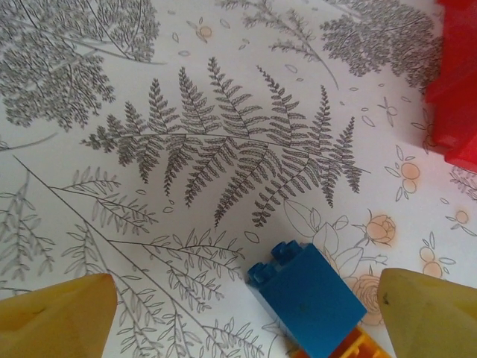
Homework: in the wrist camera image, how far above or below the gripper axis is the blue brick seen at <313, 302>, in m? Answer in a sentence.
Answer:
I'd say 0.028m down.
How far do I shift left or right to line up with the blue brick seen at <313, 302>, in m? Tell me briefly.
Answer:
Close to 0.029m to the right.
